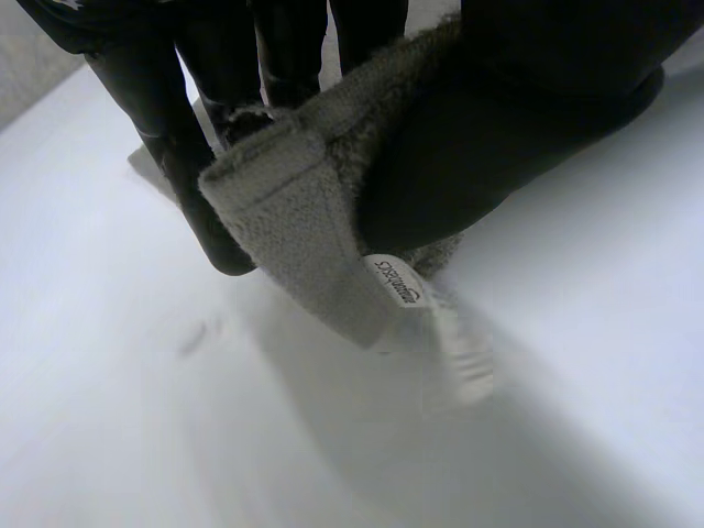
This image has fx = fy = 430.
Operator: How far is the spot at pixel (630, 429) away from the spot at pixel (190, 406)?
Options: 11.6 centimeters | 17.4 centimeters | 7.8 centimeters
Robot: 17.4 centimeters
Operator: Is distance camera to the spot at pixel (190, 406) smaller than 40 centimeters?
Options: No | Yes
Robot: Yes
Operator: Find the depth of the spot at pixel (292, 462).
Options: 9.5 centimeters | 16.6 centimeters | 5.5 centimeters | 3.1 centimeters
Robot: 16.6 centimeters
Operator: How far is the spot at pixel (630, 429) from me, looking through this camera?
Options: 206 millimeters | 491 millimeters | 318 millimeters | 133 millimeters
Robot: 133 millimeters
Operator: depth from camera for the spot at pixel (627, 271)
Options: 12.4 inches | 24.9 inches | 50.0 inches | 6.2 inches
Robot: 6.2 inches
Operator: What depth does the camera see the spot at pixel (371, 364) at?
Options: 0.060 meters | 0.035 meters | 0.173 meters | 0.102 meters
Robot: 0.173 meters
